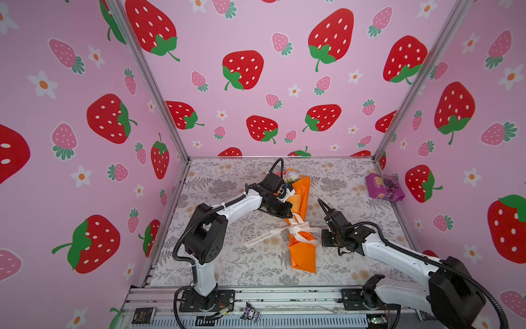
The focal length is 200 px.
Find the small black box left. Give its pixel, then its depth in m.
(141, 315), 0.706 m
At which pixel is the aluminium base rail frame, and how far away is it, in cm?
(146, 307), 73.3 cm
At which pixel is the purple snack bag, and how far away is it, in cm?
(384, 187), 102.1 cm
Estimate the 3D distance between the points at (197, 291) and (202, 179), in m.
0.630
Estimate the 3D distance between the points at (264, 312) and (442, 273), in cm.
57.5
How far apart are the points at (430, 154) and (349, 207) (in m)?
0.411
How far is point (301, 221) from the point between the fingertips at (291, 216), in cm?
4.7
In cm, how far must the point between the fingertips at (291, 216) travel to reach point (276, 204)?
13.9
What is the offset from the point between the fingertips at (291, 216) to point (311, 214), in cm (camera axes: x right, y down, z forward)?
10.8, 1.0, 11.1
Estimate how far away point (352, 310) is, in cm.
73.6
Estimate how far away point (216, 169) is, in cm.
118.2
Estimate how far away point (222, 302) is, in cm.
74.5
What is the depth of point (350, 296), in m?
0.759
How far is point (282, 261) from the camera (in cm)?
85.2
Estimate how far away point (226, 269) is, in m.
0.829
